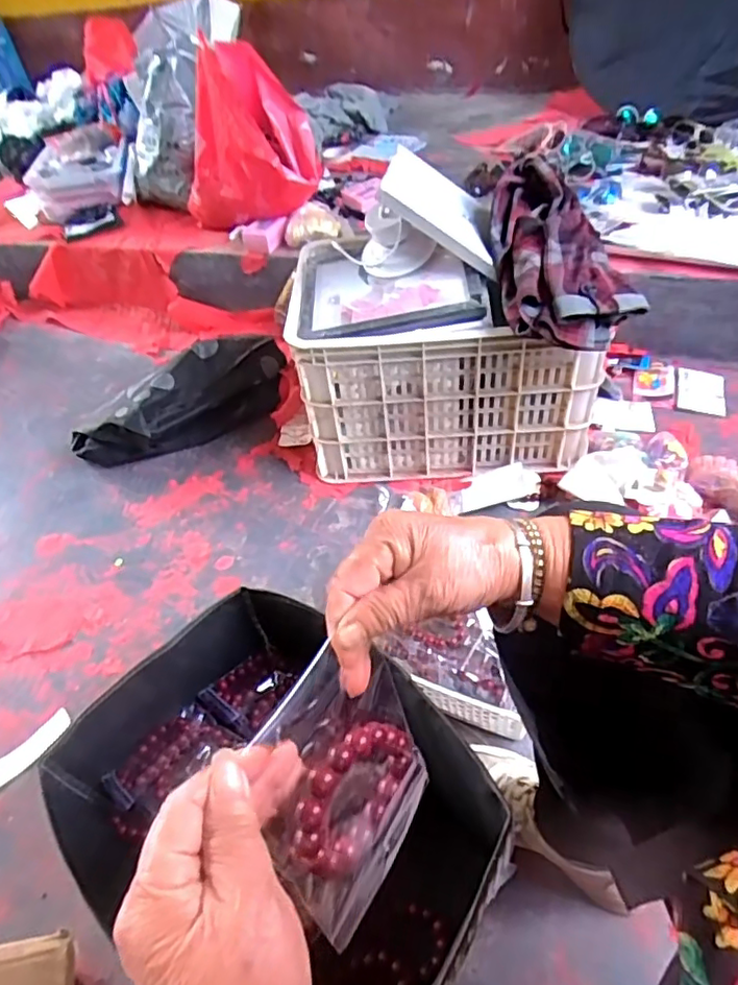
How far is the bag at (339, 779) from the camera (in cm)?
33.3
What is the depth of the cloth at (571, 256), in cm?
91.6
